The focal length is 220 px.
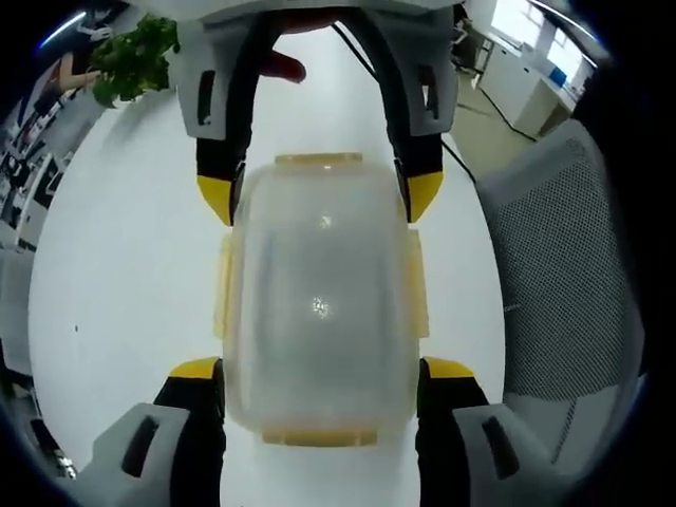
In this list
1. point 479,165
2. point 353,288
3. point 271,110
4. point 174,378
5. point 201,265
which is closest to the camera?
point 174,378

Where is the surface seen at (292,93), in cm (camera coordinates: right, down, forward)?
(-6.3, -25.8, 28.4)

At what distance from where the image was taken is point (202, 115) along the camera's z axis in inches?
2.91

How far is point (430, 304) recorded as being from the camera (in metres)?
0.181

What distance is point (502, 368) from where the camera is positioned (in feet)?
0.510

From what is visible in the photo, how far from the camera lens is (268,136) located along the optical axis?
24.9cm

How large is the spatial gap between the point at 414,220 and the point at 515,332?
205 millimetres

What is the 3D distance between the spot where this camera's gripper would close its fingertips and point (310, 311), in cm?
2.9

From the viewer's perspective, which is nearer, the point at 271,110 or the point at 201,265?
the point at 201,265

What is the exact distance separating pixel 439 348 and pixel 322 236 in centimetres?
13.9

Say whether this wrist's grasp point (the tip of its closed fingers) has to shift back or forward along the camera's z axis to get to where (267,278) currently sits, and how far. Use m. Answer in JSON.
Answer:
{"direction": "forward", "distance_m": 0.030}

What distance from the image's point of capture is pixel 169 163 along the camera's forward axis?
24.5cm

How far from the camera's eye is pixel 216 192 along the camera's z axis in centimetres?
11.2

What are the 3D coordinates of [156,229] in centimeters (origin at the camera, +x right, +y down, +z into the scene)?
(-21.2, -3.2, 21.0)

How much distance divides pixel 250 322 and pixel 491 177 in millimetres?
291

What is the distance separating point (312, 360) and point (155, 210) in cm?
26.3

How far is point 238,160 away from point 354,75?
35.2 centimetres

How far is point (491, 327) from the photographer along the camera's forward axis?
0.559 ft

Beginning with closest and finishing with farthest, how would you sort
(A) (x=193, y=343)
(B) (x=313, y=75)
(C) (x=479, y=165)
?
(A) (x=193, y=343) → (B) (x=313, y=75) → (C) (x=479, y=165)

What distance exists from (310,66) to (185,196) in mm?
345

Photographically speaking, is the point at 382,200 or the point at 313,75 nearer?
the point at 382,200

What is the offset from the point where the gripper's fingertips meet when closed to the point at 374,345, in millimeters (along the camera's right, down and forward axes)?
(30, 8, 11)

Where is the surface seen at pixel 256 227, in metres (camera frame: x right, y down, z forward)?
(-0.058, -0.022, 0.164)

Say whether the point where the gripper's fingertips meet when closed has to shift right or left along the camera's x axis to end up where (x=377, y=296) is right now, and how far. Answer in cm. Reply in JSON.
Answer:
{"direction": "right", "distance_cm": 3.3}

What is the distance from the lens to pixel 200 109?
0.071 meters

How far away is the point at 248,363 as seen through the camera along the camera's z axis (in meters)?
0.131

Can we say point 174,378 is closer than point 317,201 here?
Yes
